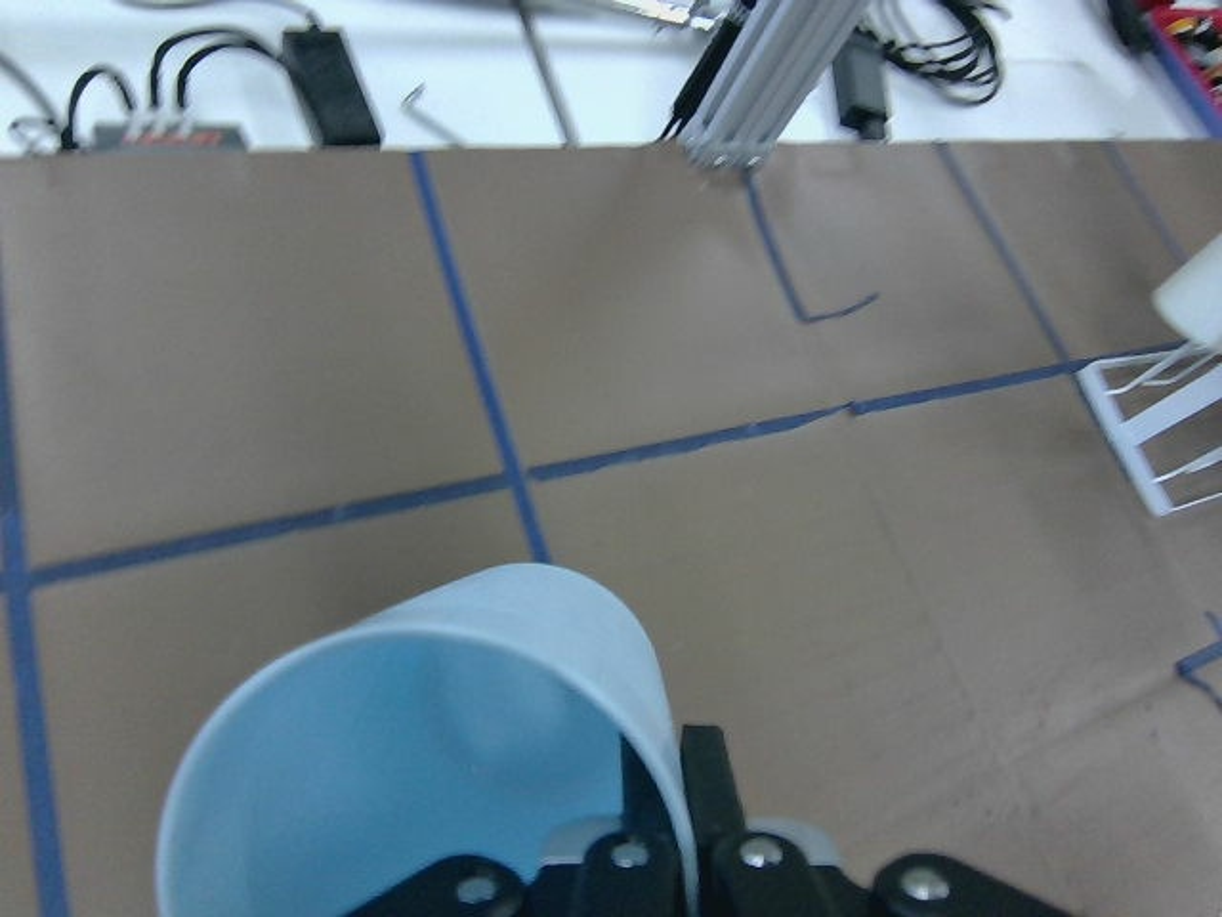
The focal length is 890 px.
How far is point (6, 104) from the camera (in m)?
0.545
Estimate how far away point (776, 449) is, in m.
0.578
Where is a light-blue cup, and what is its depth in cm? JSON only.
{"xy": [447, 726], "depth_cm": 20.0}
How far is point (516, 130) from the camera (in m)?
0.731
